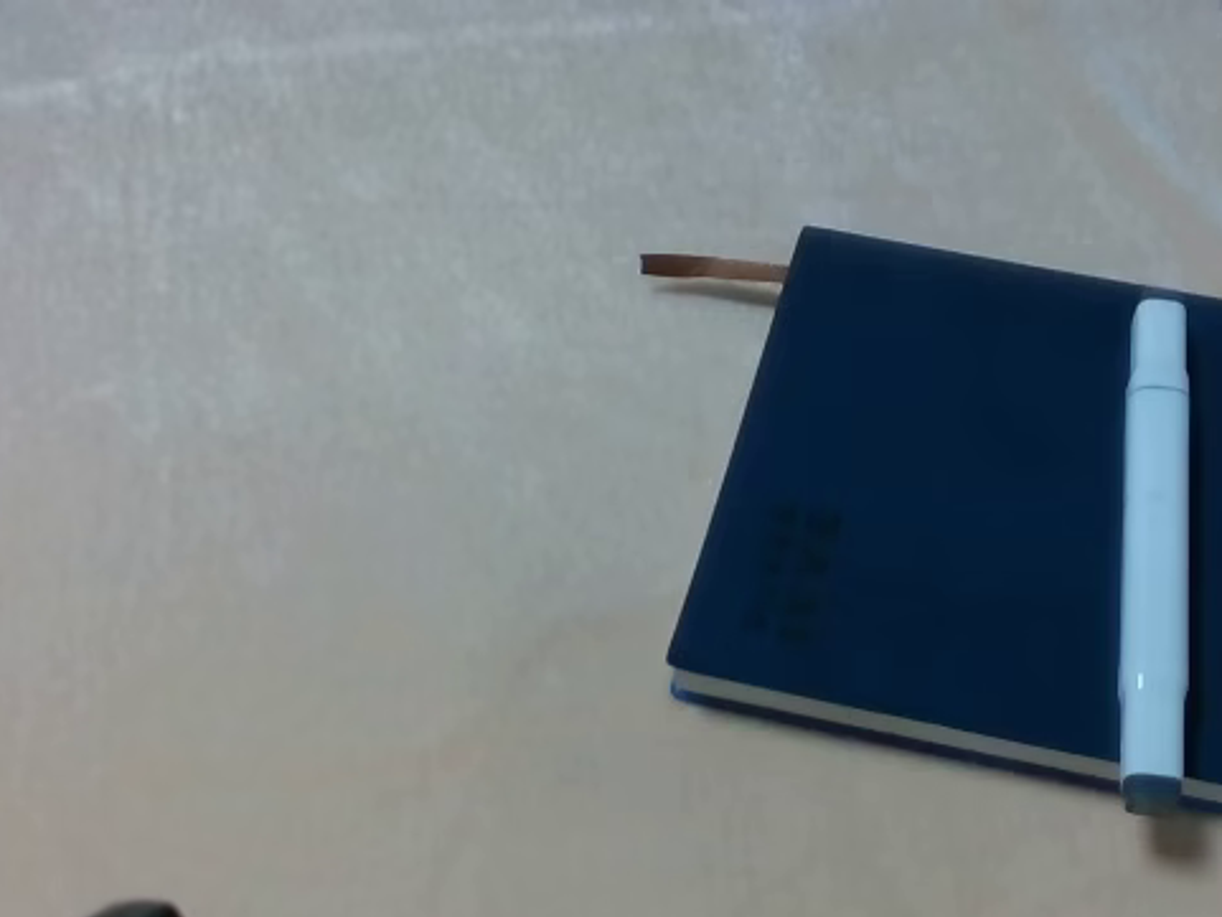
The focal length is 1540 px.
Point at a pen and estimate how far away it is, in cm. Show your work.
Pixel: (1152, 544)
Opposite edges: (1121, 556), (1187, 556)
Size in the image = 1187 - 1121 = 66 px
True size: about 1.6 cm
Distance from the camera = focal length * true size / size in the image = 1540 * 1.6 / 66 = 37.3 cm
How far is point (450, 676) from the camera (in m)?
0.383
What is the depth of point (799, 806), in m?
0.366
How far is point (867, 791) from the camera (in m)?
0.368
